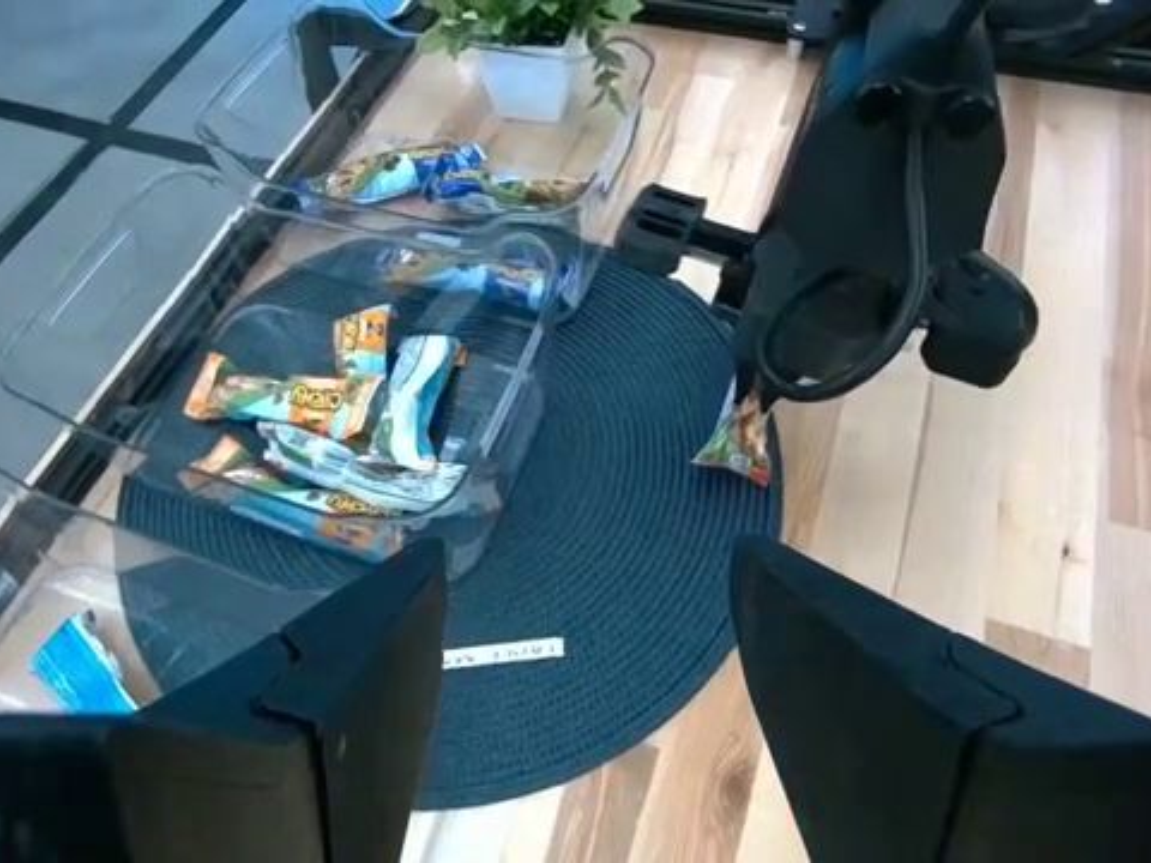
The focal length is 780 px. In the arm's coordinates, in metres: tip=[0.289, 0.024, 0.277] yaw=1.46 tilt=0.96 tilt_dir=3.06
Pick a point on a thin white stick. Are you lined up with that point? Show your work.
Thin white stick: pixel (507, 650)
Where the gripper would land if lowered straight down: (580, 848)
Offset right in the picture ≈ -0.033 m
Offset up in the picture ≈ 0.089 m
Picture right, in the arm's axes = (cos(yaw), sin(yaw)) = (cos(1.46), sin(1.46)) = (0.111, 0.994)
Picture up, in the arm's axes = (-sin(yaw), cos(yaw)) = (-0.994, 0.111)
Move = offset right × picture right + offset up × picture up = -0.033 × (0.111, 0.994) + 0.089 × (-0.994, 0.111) = (-0.092, -0.023) m
Goal = tip + move = (0.289, 0.024) + (-0.092, -0.023) = (0.197, 0.001) m
Length of the move = √((-0.092)² + (-0.023)²) = 0.095 m
Lined up (within 0.02 m)? 0.095 ≥ 0.02, so no
